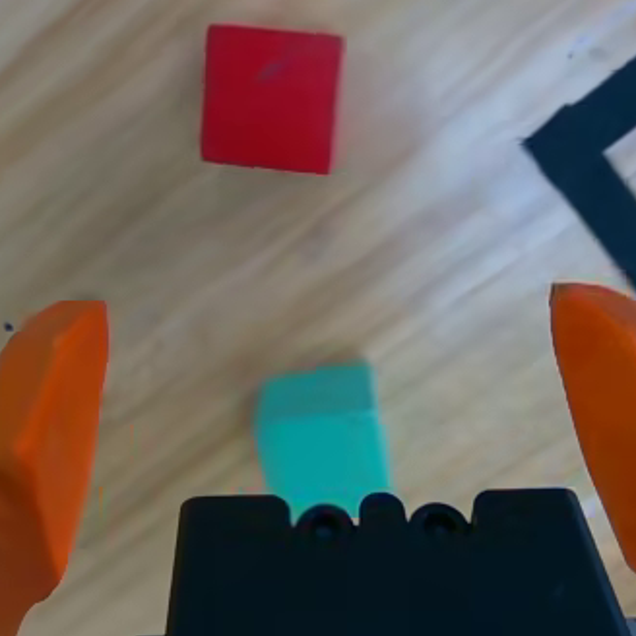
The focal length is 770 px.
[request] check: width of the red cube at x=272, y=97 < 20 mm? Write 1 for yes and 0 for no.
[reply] 0
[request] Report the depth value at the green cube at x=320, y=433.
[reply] The camera is 251 mm from the green cube at x=320, y=433.
